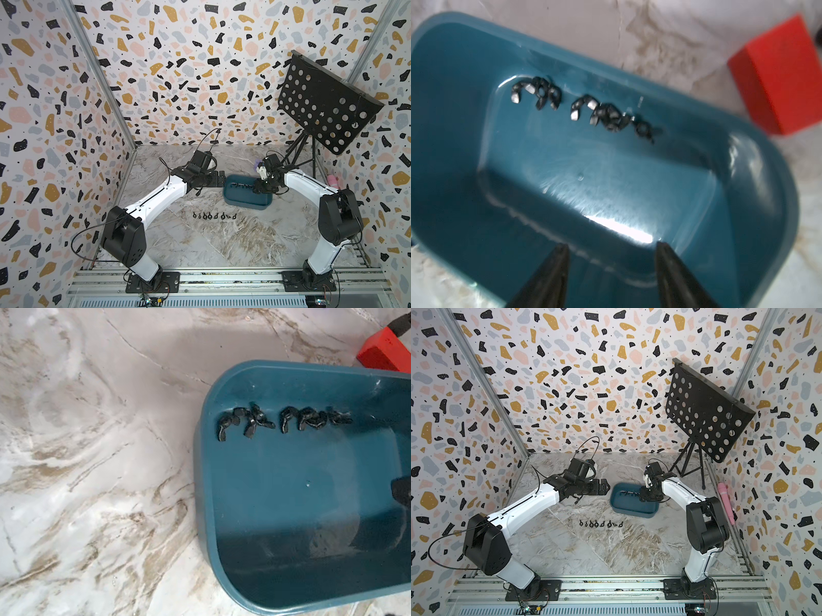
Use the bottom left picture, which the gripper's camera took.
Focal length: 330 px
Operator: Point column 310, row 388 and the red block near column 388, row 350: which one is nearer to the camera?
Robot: Looks like point column 310, row 388.
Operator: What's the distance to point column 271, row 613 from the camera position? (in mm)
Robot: Its depth is about 207 mm.
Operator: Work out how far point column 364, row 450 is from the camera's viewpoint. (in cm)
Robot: 32.6 cm or so.
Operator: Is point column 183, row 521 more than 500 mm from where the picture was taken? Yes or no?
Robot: no
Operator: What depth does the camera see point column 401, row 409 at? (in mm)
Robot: It's about 310 mm away.
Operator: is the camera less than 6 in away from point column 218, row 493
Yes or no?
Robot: no
